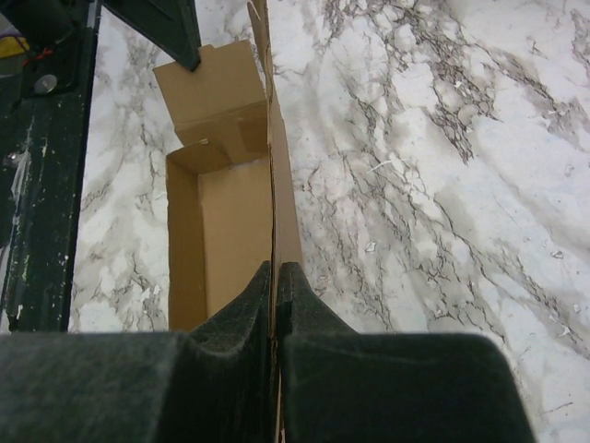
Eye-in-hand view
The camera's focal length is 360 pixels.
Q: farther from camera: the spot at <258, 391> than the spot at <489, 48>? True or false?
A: false
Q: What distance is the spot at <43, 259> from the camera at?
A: 351 mm
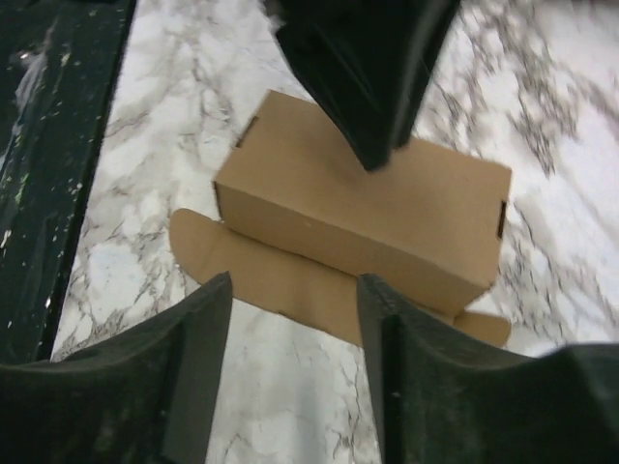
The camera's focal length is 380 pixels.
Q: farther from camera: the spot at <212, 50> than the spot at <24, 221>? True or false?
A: true
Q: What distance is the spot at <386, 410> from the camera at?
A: 101 mm
